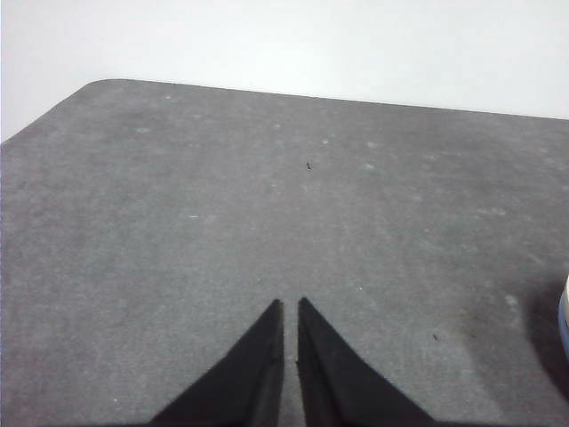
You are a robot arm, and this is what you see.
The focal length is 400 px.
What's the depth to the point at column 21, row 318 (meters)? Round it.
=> I'd estimate 0.26 m.
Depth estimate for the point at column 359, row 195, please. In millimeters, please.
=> The depth is 438 mm.
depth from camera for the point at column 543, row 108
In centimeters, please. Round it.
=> Roughly 76 cm.
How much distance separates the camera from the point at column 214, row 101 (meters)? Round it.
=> I'd estimate 0.65 m.
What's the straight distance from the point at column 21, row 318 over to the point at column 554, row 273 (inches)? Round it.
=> I get 16 in.
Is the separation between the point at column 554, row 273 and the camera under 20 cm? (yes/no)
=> no
